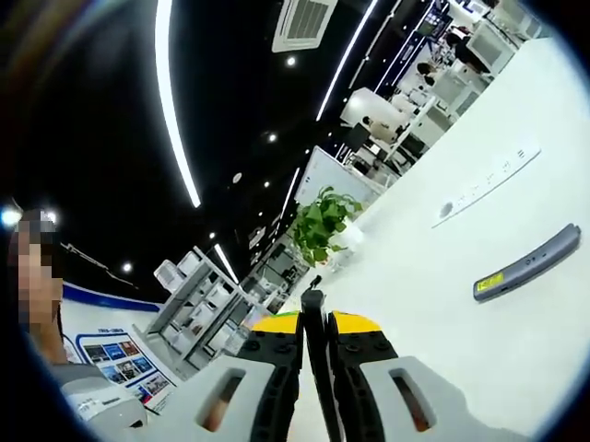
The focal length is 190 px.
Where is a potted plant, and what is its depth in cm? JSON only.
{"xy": [320, 220], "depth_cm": 71.4}
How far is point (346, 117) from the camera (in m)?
5.301
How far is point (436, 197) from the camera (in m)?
0.430
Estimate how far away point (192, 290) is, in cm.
235.3
